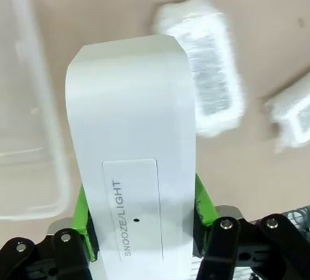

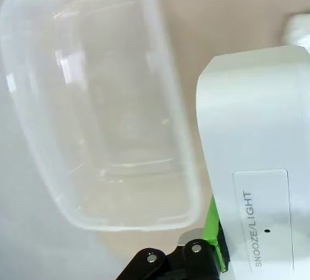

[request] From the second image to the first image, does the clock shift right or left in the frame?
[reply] left
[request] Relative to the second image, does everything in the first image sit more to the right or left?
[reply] left
